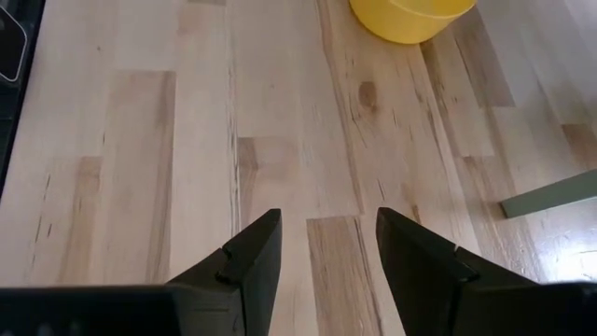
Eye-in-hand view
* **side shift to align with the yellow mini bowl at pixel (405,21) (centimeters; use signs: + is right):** +7.3
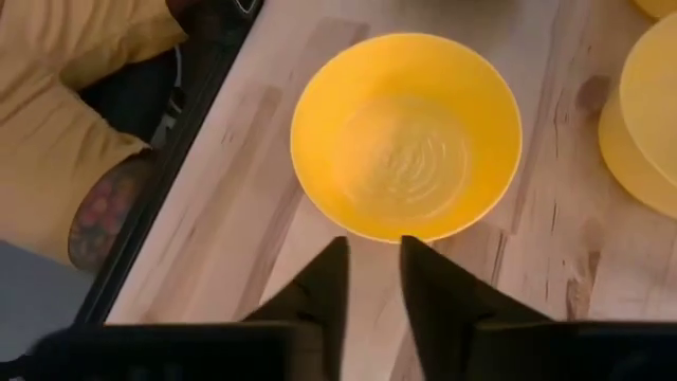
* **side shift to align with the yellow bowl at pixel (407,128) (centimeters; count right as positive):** +2.9
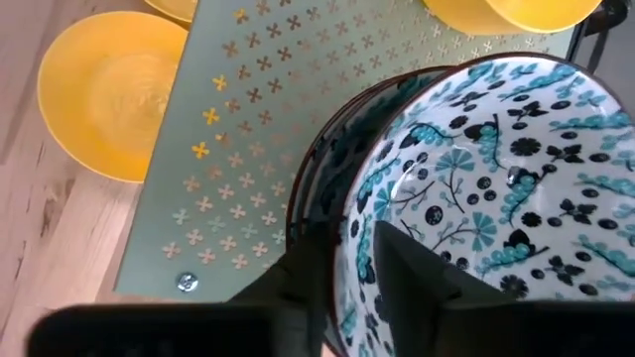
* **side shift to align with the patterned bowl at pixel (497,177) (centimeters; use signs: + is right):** +6.6
